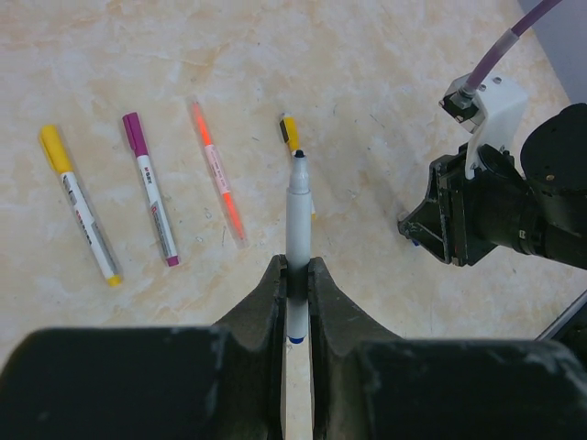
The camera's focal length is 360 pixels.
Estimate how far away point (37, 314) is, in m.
0.270
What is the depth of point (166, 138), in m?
0.330
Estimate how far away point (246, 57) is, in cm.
37.6
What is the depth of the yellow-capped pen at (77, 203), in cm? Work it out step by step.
Actual span ≈ 14.0 cm
Edges: (44, 127), (113, 285)
Apparent span = √((113 − 44)² + (285 − 127)²) = 172 px
Depth = focal length × actual span / apparent span = 360 × 14.0 / 172 = 29.3 cm
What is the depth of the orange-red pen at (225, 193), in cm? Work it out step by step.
Actual span ≈ 14.6 cm
Edges: (193, 101), (244, 245)
Apparent span = √((244 − 193)² + (245 − 101)²) = 153 px
Depth = focal length × actual span / apparent span = 360 × 14.6 / 153 = 34.4 cm
